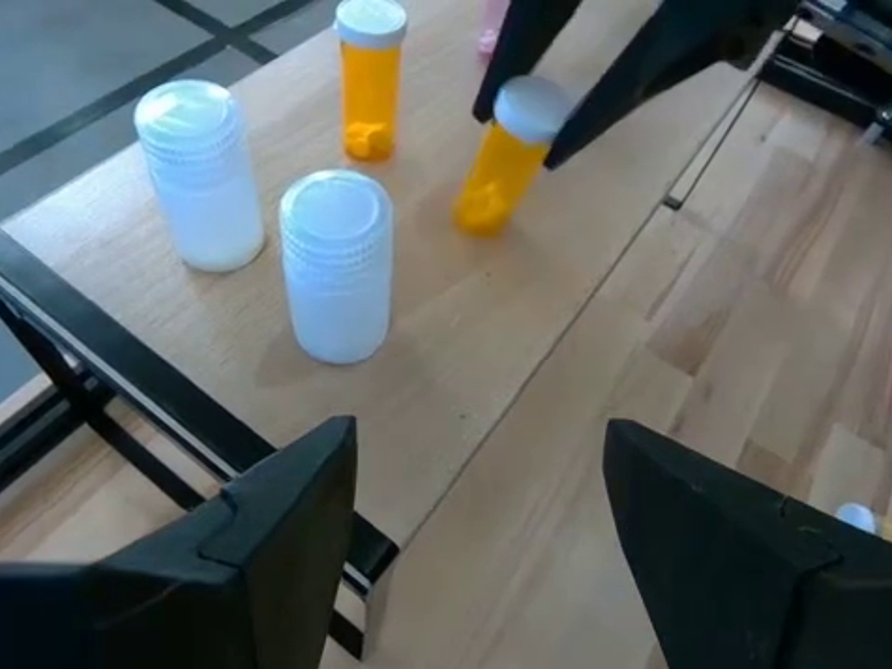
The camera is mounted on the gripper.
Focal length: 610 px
> Suppose the picture is drawn on a screen starting at its top row. Which shows up first, the orange bottle located at [371, 85] or the black shelf legs located at [117, 356]?
the orange bottle
> Counting pixel columns from the left edge, does the black shelf legs located at [117, 356] come after the middle column?
no
> Splitting the photo down the middle, which half would be wrong to throw away if the black shelf legs located at [117, 356] is needed, left or right?
left
> Rejecting the object shown higher in the frame, which of the orange bottle located at [371, 85] or the black shelf legs located at [117, 356] would be chosen?
the black shelf legs
